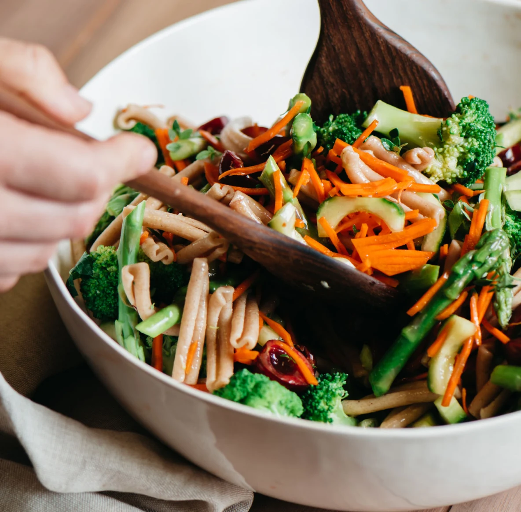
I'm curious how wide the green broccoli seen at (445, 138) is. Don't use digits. Four centimetres.
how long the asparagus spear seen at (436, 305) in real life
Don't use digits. Eight centimetres.
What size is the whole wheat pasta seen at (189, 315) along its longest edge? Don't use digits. Five centimetres.
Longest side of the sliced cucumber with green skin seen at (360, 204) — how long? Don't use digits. Four centimetres.
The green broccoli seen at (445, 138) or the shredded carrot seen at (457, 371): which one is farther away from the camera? The green broccoli.
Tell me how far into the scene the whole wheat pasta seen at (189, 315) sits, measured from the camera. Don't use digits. Thirty-two centimetres.
